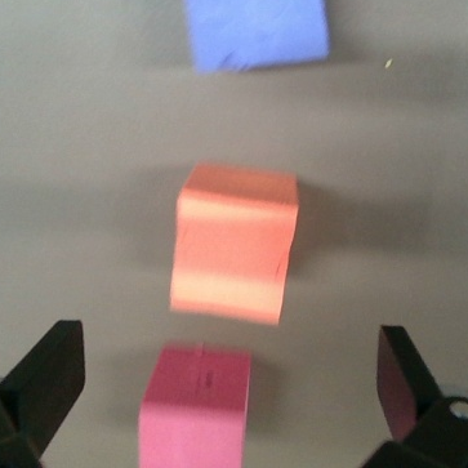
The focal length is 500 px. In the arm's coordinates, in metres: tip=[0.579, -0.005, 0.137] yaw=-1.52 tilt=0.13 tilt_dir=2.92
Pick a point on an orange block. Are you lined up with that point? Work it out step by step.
Orange block: pixel (235, 210)
Spot straight below the gripper: (249, 245)
Gap right in the image ≈ -0.007 m
Gap up in the image ≈ 0.018 m
Image right, in the arm's axes = (cos(yaw), sin(yaw)) = (cos(-1.52), sin(-1.52)) = (0.051, -0.999)
Image up, in the arm's axes = (-sin(yaw), cos(yaw)) = (0.999, 0.051)
Move = gap right * image right + gap up * image up = -0.007 * (0.051, -0.999) + 0.018 * (0.999, 0.051) = (0.018, 0.008) m
Target = tip + move = (0.579, -0.005) + (0.018, 0.008) = (0.597, 0.003) m
Length of the move = sqrt(0.018^2 + 0.008^2) = 0.01970 m
Lined up (within 0.02 m)? 0.01970 < 0.02, so yes
